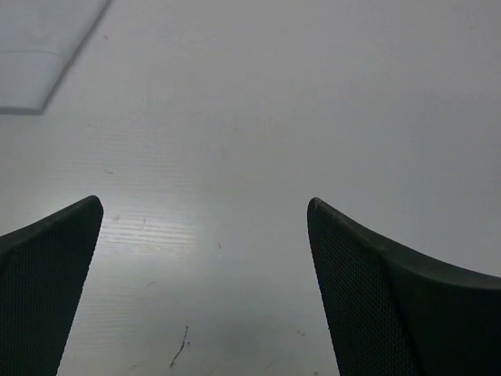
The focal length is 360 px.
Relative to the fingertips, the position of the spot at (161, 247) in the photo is lower.
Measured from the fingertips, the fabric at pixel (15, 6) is 41.4cm away.
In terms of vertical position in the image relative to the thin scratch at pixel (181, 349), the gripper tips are further up.
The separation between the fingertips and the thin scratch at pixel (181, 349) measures 26.2cm.
